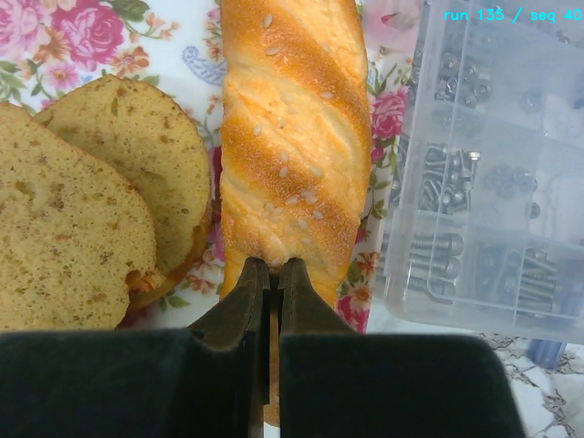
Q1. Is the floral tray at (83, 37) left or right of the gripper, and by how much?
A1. 4 inches to the left

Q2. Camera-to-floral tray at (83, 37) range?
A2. ~6 inches

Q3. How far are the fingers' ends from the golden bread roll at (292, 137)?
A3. ~2 inches

